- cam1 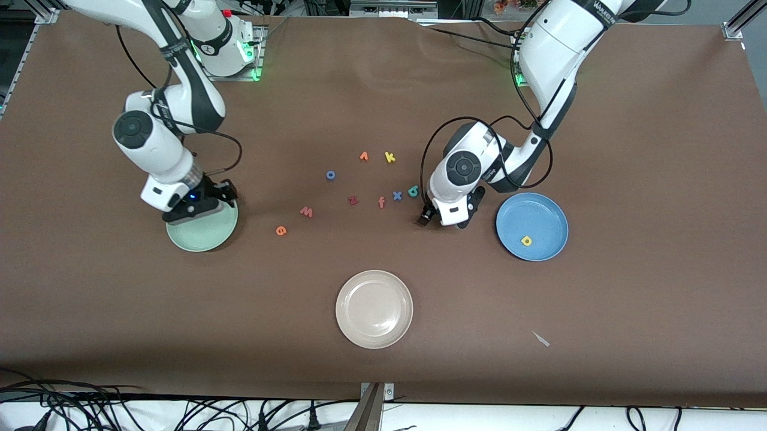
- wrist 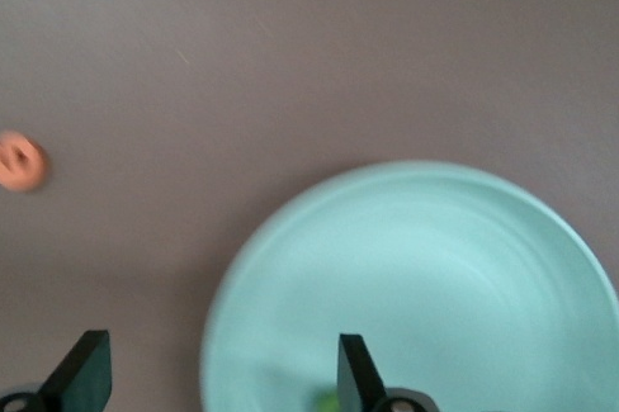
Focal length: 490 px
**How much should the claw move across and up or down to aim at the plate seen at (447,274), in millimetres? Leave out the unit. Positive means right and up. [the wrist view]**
(104, 2)

